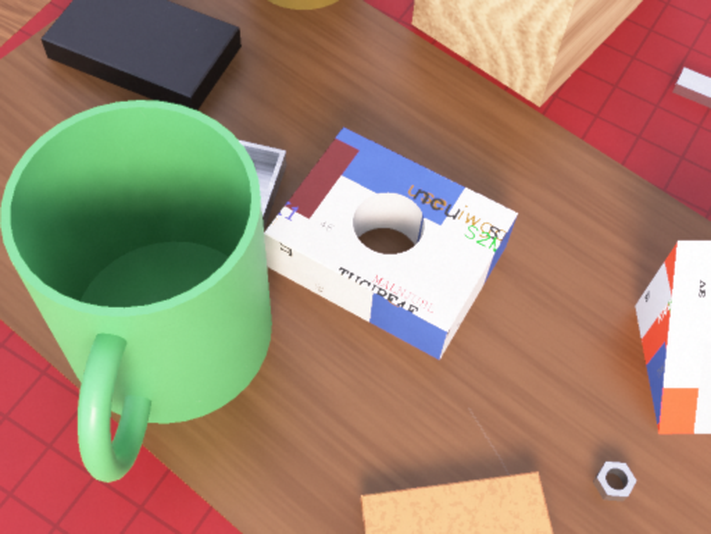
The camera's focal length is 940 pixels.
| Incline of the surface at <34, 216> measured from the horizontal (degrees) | 90 |
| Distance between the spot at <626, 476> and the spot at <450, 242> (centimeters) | 11.1 |
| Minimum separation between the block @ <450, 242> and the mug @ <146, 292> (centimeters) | 0.7 |
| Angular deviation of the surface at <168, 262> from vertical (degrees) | 90 |
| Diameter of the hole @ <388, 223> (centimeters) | 2.9 |
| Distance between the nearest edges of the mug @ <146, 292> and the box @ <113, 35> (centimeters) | 6.6 |
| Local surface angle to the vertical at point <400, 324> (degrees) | 0 |
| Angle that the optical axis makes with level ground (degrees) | 61 |
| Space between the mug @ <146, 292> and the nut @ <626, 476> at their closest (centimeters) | 13.6 |
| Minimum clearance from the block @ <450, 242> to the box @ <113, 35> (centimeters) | 7.1 |
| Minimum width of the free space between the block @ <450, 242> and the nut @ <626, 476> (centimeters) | 7.5 |
